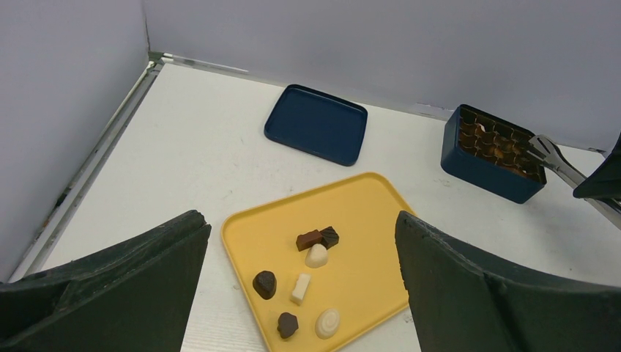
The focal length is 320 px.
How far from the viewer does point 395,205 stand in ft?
1.802

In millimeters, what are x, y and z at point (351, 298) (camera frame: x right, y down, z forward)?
(57, 159, 426)

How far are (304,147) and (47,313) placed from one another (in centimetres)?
53.1

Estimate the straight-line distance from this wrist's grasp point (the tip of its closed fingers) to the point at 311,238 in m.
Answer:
0.308

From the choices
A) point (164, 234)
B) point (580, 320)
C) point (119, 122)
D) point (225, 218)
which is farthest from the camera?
point (119, 122)

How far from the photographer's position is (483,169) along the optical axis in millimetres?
600

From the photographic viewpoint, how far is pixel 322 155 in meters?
0.582

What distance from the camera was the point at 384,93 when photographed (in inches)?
29.04

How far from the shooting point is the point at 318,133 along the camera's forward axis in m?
0.626

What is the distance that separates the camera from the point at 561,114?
2.479 feet

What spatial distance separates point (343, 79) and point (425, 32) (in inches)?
7.42

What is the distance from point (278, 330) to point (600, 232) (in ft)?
2.195

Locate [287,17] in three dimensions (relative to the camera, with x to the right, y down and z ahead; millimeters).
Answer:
(-42, -319, 619)

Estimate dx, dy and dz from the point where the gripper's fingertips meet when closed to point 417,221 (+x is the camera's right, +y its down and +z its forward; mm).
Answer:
(47, -1, -28)

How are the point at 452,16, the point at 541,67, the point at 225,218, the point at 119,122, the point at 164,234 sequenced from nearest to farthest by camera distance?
the point at 164,234
the point at 225,218
the point at 119,122
the point at 452,16
the point at 541,67

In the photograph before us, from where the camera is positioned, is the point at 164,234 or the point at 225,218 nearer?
the point at 164,234

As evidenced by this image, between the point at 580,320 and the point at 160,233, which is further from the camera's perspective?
the point at 160,233

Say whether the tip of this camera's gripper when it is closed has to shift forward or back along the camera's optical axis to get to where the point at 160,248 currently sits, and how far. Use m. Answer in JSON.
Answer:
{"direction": "back", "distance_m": 0.047}

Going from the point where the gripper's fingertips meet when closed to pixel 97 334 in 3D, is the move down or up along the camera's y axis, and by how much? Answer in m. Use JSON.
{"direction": "down", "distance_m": 0.019}

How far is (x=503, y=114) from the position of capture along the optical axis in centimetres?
76.3

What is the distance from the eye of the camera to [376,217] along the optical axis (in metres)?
0.523

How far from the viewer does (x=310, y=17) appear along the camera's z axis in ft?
2.023

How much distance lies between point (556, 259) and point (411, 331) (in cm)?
33.5

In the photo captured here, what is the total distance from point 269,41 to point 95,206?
1.470ft

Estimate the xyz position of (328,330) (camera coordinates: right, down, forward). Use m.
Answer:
(0.024, 0.181, 0.381)

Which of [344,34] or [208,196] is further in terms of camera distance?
[344,34]

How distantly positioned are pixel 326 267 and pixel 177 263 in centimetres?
35.1
